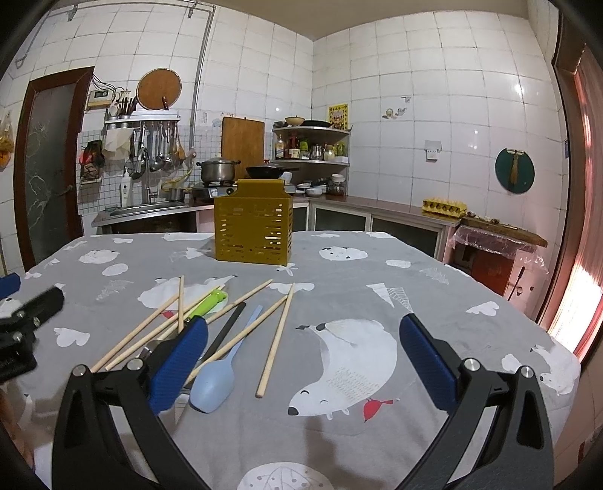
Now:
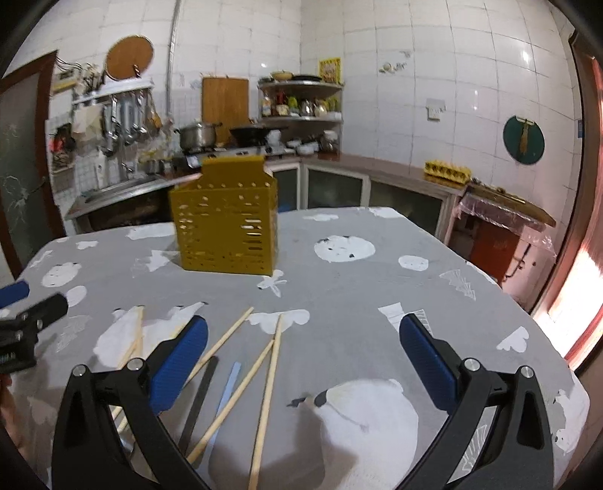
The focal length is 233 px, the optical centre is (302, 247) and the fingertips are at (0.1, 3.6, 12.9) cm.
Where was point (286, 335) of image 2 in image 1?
[297, 295]
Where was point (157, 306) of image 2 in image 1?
[195, 277]
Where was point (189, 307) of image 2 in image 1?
[222, 278]
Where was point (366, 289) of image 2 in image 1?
[358, 275]
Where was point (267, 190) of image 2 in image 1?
[287, 202]
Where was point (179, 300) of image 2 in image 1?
[214, 274]
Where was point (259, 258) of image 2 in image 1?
[278, 251]
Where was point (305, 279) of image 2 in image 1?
[311, 268]
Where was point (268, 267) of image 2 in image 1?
[284, 260]
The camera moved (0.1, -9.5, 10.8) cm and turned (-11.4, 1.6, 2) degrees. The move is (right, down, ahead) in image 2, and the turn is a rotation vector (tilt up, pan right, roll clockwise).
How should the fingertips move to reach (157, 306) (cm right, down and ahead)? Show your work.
Match in image 1: (195, 277)
Lens distortion: too large to triangulate
Depth ≈ 26.6 cm
Right of the camera ≈ -19.8 cm
Down from the camera ≈ 8.1 cm
From the fingertips = (right, down, depth) - fingertips = (-19.8, 8.1, 26.6) - (0.1, 3.6, 12.9) = (-19.9, 4.5, 13.7) cm
Between the fingers? no
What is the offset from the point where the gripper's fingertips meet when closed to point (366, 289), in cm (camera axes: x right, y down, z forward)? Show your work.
Match in image 1: (358, 275)
Lens distortion: small
With the camera's turn undone = (358, 275) rotated by (11.4, -1.6, -2) degrees = (351, 227)
Parallax in y = 227 - 289 = -62 px
Pixels from centre = 227 - 247 = -20 px
Depth = (focal length × move down - pixels from centre × move ahead) / parallax = (233 × (-9.5) - (-20) × 10.8) / (-62) = (-2213.5 - (-216)) / (-62) = -1997.5 / (-62) = 32.2 cm
Right of the camera ≈ 9.3 cm
Down from the camera ≈ 6.0 cm
From the fingertips = (right, down, depth) - fingertips = (9.3, 6.0, 32.2) - (0.1, 3.6, 12.9) = (9.2, 2.4, 19.3) cm
Between the fingers? no
